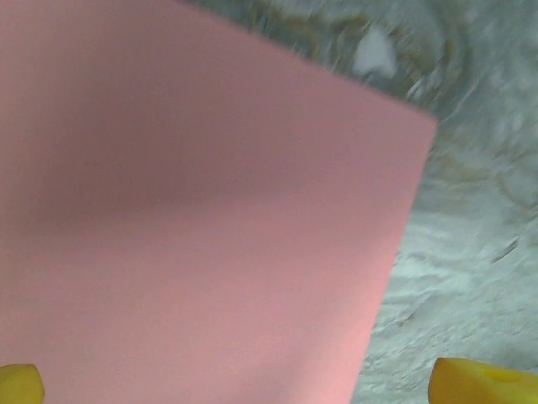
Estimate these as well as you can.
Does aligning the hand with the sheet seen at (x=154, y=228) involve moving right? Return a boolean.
false

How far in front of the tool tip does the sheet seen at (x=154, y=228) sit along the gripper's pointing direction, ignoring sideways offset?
Something like 4.7 cm.

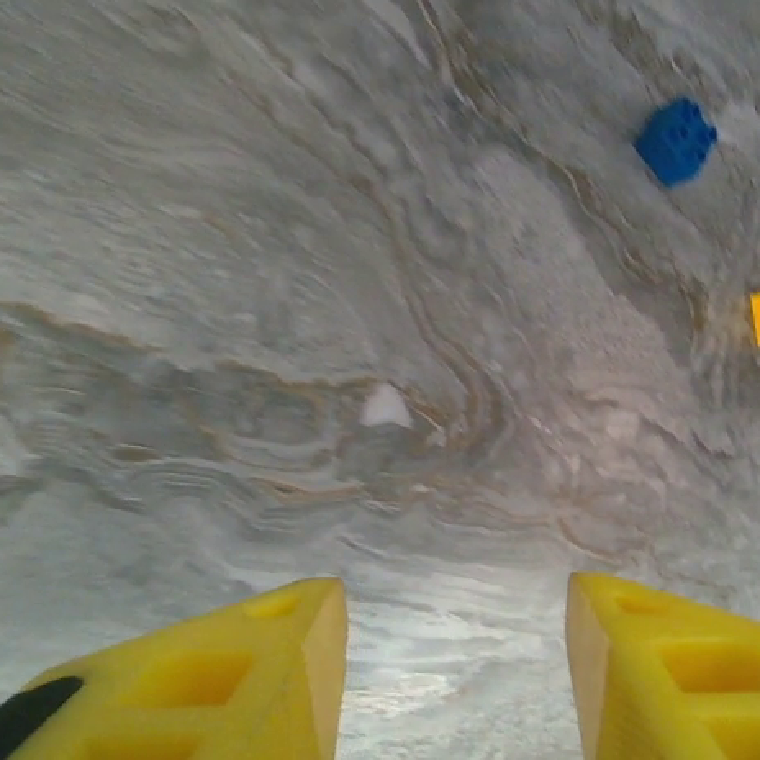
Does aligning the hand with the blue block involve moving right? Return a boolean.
true

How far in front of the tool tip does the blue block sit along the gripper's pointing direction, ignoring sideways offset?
Something like 27.6 cm.

